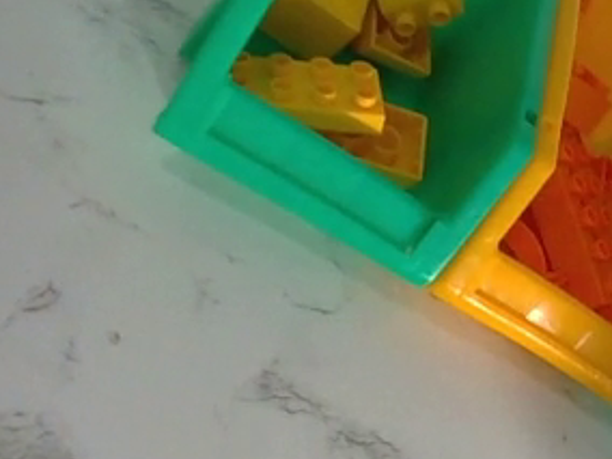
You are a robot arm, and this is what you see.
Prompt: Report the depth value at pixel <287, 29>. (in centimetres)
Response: about 35.6 cm

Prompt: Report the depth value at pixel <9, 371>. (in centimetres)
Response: about 26.3 cm

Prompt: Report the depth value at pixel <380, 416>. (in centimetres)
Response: about 33.0 cm

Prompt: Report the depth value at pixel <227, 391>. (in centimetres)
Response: about 29.9 cm

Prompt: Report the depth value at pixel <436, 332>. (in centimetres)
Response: about 36.0 cm

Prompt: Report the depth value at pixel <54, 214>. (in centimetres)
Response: about 28.9 cm

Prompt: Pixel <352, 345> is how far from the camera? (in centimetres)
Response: about 33.4 cm

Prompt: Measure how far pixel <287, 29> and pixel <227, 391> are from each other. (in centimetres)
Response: about 15.3 cm

